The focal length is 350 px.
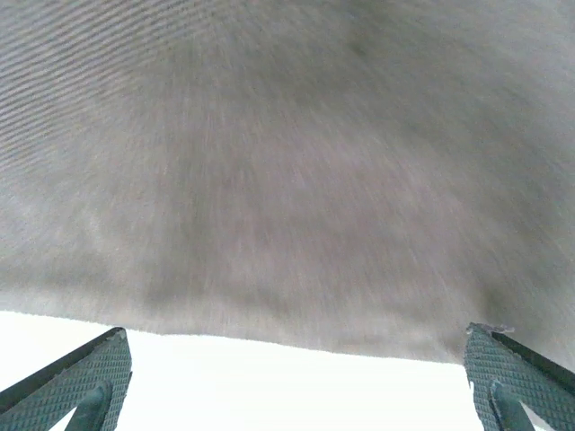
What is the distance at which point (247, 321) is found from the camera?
0.415ft

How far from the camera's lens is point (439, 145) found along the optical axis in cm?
9.1

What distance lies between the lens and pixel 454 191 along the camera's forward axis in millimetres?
99

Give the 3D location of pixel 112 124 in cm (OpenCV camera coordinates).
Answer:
(-4.4, -2.3, 8.6)

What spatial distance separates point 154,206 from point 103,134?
0.023 metres

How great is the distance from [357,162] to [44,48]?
0.077 m

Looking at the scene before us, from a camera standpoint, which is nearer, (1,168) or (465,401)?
(1,168)

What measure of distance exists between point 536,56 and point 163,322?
0.439ft

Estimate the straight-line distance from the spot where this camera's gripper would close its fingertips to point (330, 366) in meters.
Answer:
0.057

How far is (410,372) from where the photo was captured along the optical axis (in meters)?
0.147

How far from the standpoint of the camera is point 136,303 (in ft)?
0.395

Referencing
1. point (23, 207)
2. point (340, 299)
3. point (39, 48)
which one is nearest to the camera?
point (39, 48)

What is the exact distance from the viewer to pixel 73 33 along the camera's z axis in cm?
7.5

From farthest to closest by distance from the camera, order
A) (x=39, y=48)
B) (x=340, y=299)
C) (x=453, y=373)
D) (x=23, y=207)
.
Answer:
(x=453, y=373) > (x=340, y=299) > (x=23, y=207) > (x=39, y=48)

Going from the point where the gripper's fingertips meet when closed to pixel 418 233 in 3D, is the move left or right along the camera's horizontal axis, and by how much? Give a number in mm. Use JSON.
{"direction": "right", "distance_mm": 37}

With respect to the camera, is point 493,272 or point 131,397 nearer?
point 493,272

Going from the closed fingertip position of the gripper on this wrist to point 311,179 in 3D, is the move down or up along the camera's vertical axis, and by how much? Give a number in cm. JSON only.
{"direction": "up", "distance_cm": 4.5}

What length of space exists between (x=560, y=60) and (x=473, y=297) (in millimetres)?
75

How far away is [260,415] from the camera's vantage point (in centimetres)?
16.7

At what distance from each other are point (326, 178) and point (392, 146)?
0.74 inches

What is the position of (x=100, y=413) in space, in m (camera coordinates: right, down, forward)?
(-0.045, 0.046, 0.081)

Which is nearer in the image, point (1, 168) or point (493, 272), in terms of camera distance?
point (1, 168)

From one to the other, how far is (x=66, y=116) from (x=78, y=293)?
0.062 m

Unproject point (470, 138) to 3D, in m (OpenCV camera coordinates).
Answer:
(0.046, -0.020, 0.090)

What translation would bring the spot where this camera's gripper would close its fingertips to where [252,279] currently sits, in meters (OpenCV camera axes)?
(-0.015, -0.014, 0.021)

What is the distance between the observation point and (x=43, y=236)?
10.4 centimetres

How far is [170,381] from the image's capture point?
148 mm
